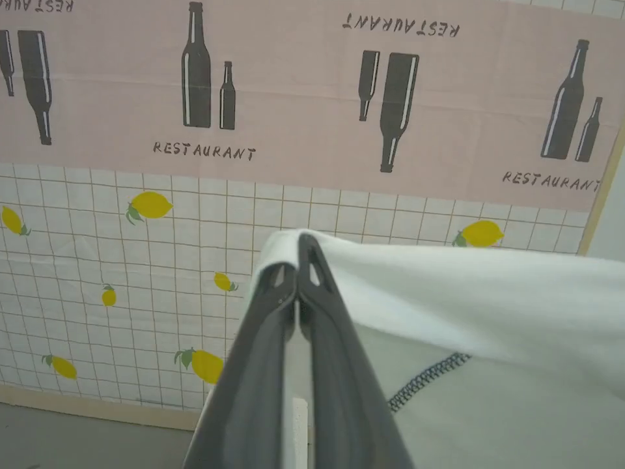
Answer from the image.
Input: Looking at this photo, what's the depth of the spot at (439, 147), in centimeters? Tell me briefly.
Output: In this image, the depth of the spot at (439, 147) is roughly 54.1 centimeters.
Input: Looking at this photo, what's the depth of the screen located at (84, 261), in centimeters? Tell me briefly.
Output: In this image, the depth of the screen located at (84, 261) is roughly 58.9 centimeters.
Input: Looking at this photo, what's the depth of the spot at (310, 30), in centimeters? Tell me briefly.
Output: In this image, the depth of the spot at (310, 30) is roughly 47.1 centimeters.
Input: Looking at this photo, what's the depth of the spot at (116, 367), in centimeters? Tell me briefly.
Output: In this image, the depth of the spot at (116, 367) is roughly 68.0 centimeters.
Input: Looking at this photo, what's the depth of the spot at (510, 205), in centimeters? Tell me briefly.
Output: In this image, the depth of the spot at (510, 205) is roughly 57.8 centimeters.
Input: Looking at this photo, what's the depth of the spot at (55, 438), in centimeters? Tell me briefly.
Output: In this image, the depth of the spot at (55, 438) is roughly 67.9 centimeters.
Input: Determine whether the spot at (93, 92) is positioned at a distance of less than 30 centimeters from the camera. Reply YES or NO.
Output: NO
